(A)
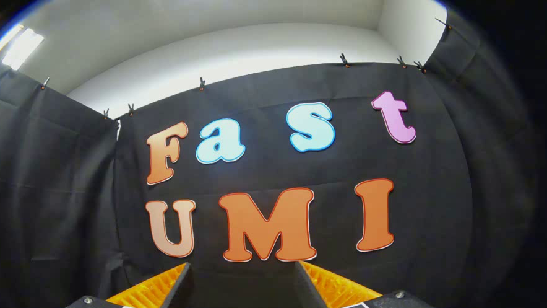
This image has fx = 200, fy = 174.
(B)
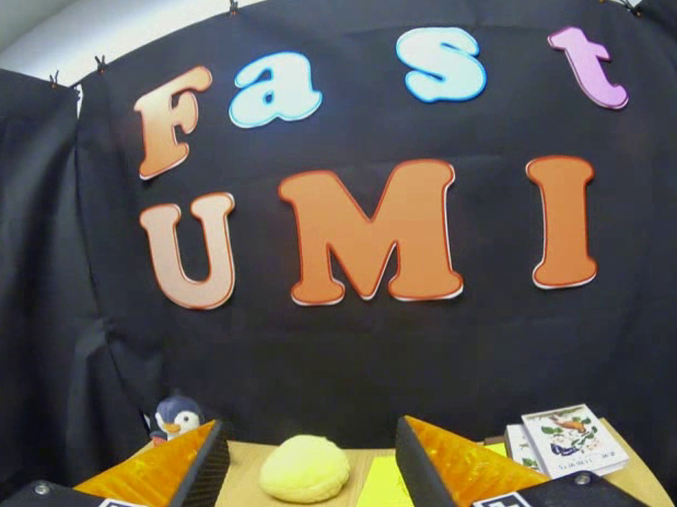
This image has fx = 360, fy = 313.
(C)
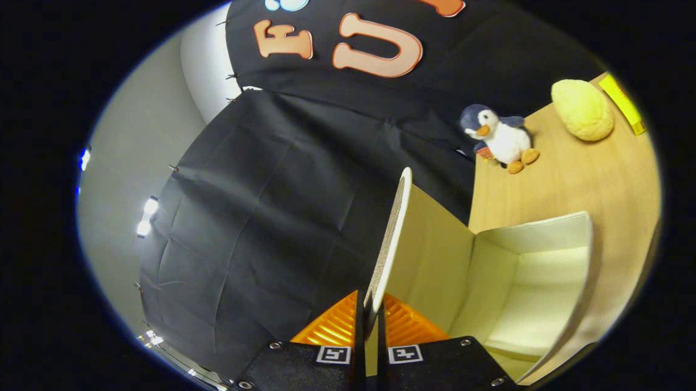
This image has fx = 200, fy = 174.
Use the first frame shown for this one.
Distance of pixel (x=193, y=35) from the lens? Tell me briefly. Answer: That's 181 centimeters.
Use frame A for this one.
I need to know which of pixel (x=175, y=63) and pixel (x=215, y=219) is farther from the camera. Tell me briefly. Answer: Probably pixel (x=175, y=63).
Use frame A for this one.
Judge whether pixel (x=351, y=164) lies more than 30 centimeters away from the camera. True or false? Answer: True.
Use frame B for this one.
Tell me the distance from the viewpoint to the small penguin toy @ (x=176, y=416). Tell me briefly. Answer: About 58 centimeters.
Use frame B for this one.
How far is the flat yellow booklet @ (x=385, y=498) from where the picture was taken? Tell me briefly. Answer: Somewhere near 47 centimeters.
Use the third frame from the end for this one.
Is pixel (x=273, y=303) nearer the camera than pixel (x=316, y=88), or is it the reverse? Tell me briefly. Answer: Pixel (x=273, y=303) is closer.
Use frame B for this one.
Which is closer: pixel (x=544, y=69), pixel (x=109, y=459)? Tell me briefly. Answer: Pixel (x=544, y=69) is closest.
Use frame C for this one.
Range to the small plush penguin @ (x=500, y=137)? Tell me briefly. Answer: I'd estimate 41 centimeters.
